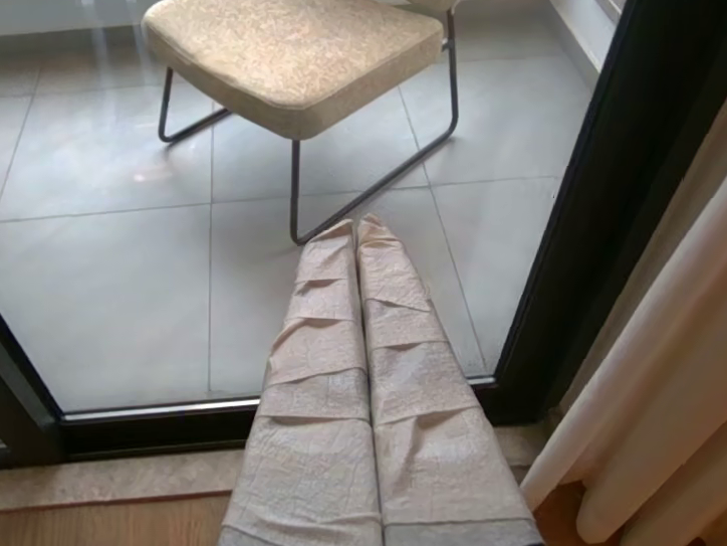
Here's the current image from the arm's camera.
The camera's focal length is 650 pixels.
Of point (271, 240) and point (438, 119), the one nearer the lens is point (271, 240).
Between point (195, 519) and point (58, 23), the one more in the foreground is point (195, 519).
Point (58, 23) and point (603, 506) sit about 1.67 metres from each other.
